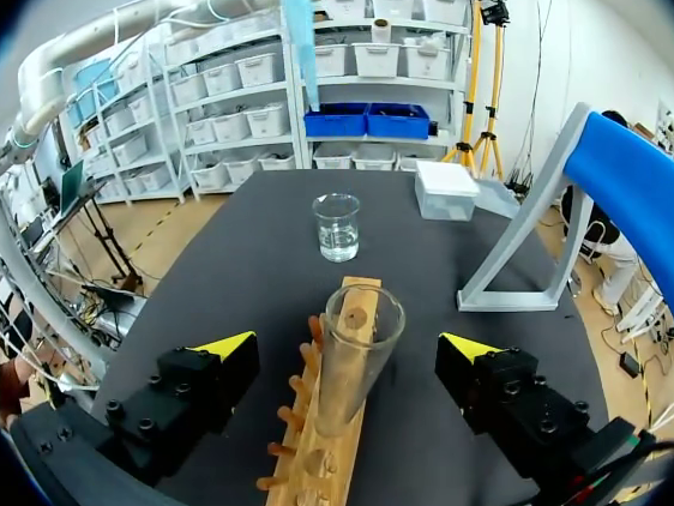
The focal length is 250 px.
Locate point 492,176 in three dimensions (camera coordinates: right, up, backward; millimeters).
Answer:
(1447, 711, -1971)

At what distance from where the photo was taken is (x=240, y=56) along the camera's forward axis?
1.641 meters

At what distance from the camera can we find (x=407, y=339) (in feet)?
0.894

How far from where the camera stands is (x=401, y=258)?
1.225 ft

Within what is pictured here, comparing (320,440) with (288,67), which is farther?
(288,67)

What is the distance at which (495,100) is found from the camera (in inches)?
50.17

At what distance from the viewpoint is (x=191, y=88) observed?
1489mm

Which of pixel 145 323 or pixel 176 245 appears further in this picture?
pixel 176 245

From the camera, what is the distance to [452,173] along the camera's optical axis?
1.468 feet

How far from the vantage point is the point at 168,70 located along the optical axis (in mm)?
1364

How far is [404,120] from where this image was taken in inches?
56.65

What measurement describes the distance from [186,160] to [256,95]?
0.880m

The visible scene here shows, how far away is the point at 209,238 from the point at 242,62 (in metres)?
1.638

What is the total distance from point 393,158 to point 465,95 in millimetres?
740

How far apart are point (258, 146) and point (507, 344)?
2.313 metres

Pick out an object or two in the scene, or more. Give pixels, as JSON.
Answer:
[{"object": "clear test tube", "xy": [356, 357]}]

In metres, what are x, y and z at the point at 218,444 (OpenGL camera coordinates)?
(-0.125, -0.198, -0.185)

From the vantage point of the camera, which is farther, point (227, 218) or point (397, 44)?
point (397, 44)
